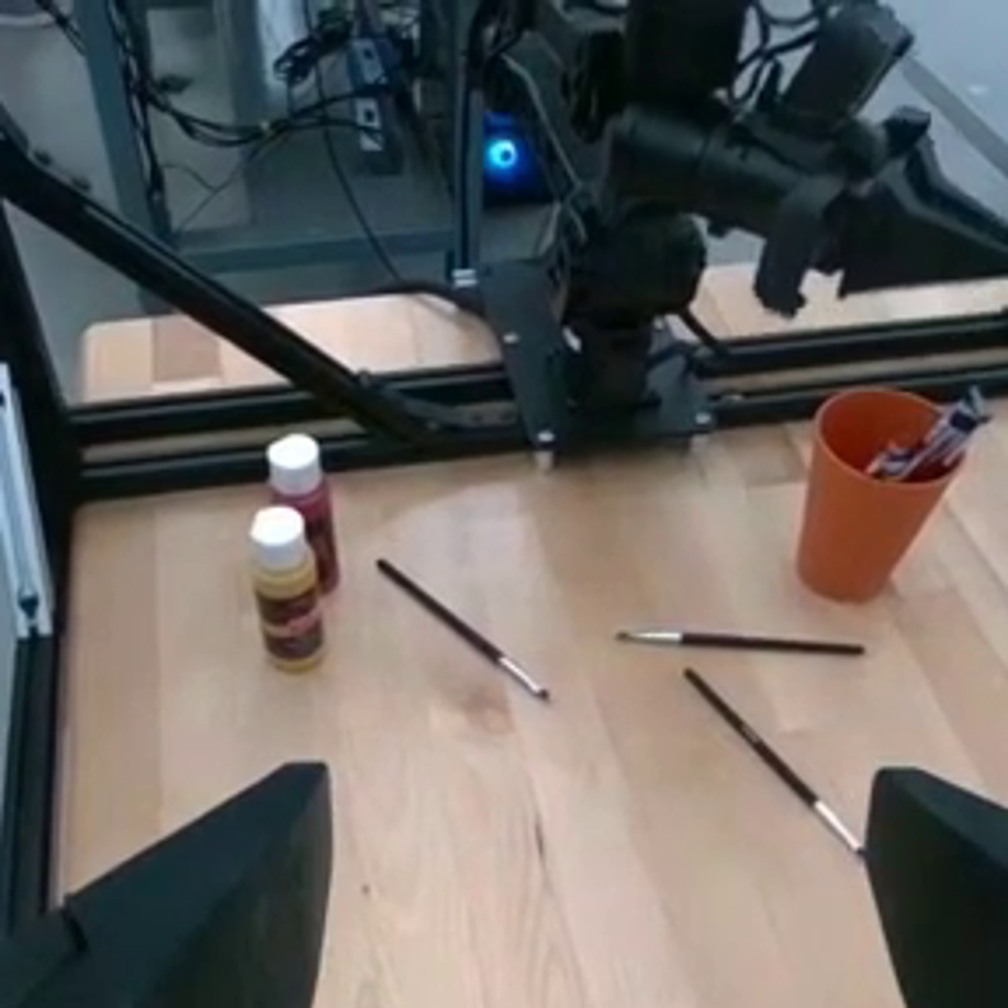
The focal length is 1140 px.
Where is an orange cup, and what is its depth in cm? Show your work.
Location: (866, 512)
Edge pixels: (866, 600), (898, 393)
Span in pixels = √((898 − 866)² + (600 − 393)²) = 209 px
Real span ≈ 12.1 cm
Depth = focal length × real span / span in pixels = 1140 × 12.1 / 209 = 66.0 cm
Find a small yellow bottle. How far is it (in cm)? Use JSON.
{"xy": [288, 596], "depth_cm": 58.9}
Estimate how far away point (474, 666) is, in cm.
63.9
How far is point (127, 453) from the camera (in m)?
0.73
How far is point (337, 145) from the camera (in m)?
2.26
